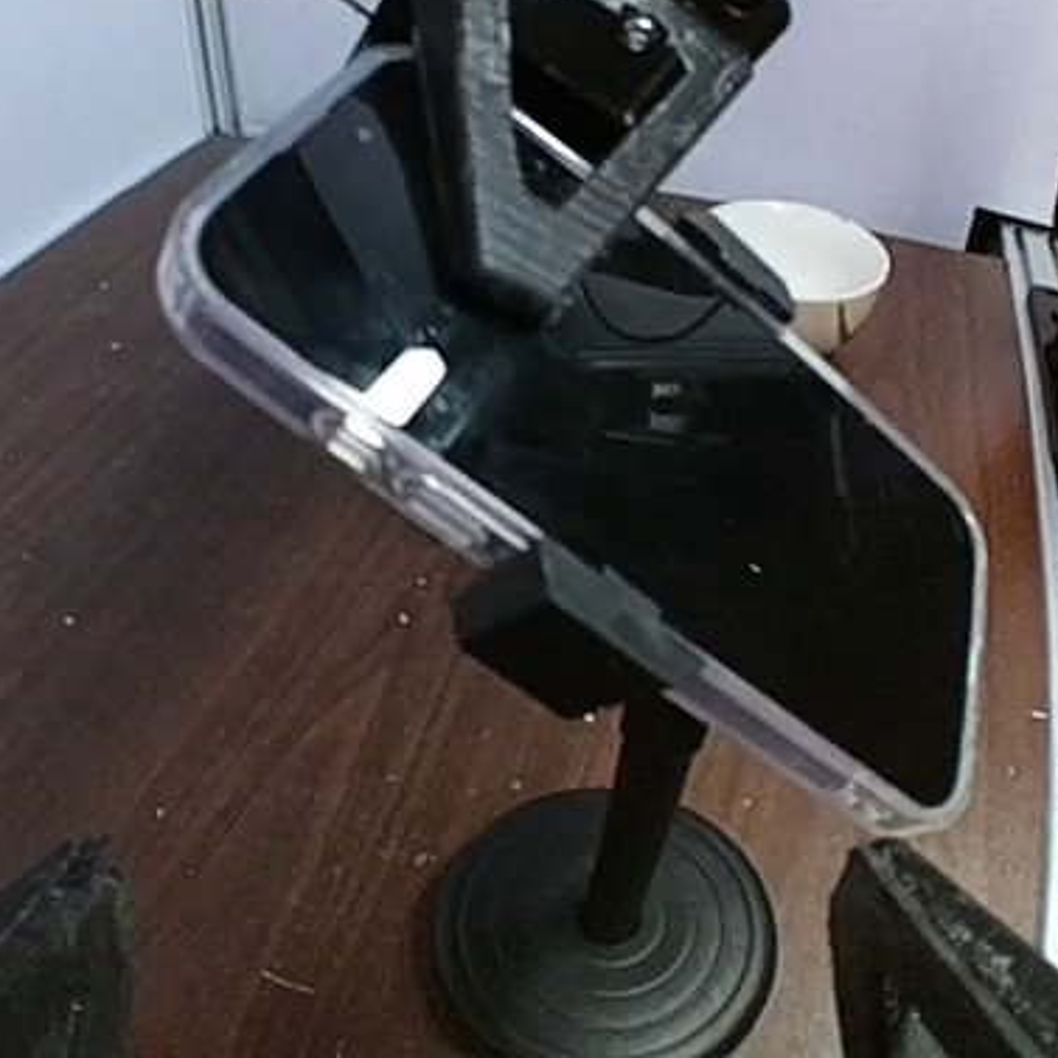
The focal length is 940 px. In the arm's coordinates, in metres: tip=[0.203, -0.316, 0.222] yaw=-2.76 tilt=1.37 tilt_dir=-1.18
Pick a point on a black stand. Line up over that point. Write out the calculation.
Black stand: pixel (638, 958)
Spot straight below the gripper: below the image
Gap right in the image ~ 0.039 m
Gap up in the image ~ 0.064 m
Image right, in the arm's axes = (cos(yaw), sin(yaw)) = (cos(-2.76), sin(-2.76)) = (-0.928, -0.372)
Image up, in the arm's axes = (-sin(yaw), cos(yaw)) = (0.372, -0.928)
Move = gap right * image right + gap up * image up = 0.039 * (-0.928, -0.372) + 0.064 * (0.372, -0.928) = (-0.012, -0.074) m
Goal = tip + move = (0.203, -0.316) + (-0.012, -0.074) = (0.191, -0.390) m
Length of the move = sqrt((-0.012)**2 + (-0.074)**2) = 0.075 m
Already lined up (within 0.02 m)? 0.075 >= 0.02, so no
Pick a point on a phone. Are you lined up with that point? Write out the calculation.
Phone: pixel (658, 433)
Spot straight below the gripper: below the image
Gap right in the image ~ 0.026 m
Gap up in the image ~ 0.064 m
Image right, in the arm's axes = (cos(yaw), sin(yaw)) = (cos(-2.76), sin(-2.76)) = (-0.928, -0.372)
Image up, in the arm's axes = (-sin(yaw), cos(yaw)) = (0.372, -0.928)
Move = gap right * image right + gap up * image up = 0.026 * (-0.928, -0.372) + 0.064 * (0.372, -0.928) = (0.000, -0.069) m
Goal = tip + move = (0.203, -0.316) + (0.000, -0.069) = (0.203, -0.385) m
Length of the move = sqrt(0.000**2 + (-0.069)**2) = 0.069 m
Lined up (within 0.02 m)? 0.069 >= 0.02, so no
